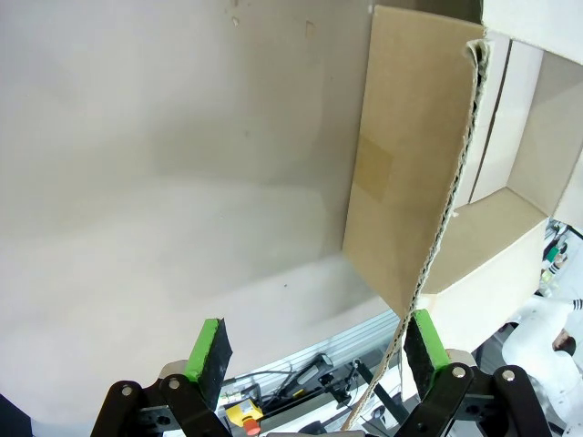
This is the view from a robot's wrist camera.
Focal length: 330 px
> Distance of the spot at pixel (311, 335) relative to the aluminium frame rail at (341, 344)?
About 17.2 inches.
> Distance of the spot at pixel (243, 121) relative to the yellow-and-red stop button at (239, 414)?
About 29.8 inches.
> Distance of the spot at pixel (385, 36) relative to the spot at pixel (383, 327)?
About 33.4 inches.
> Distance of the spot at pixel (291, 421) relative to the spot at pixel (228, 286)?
About 26.6 inches.
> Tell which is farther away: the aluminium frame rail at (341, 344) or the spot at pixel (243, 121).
The aluminium frame rail at (341, 344).
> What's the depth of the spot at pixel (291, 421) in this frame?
About 30.8 inches.
